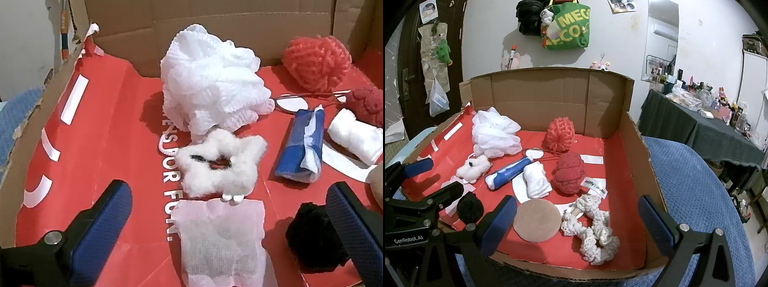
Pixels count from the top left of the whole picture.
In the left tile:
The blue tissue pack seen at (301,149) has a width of 2.7 centimetres.
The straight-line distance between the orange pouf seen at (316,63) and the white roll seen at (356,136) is 8.7 centimetres.
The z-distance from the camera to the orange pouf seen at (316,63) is 23.6 centimetres.
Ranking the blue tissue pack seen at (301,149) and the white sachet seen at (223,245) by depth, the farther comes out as the blue tissue pack.
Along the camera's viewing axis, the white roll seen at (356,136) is 18.1 centimetres out.
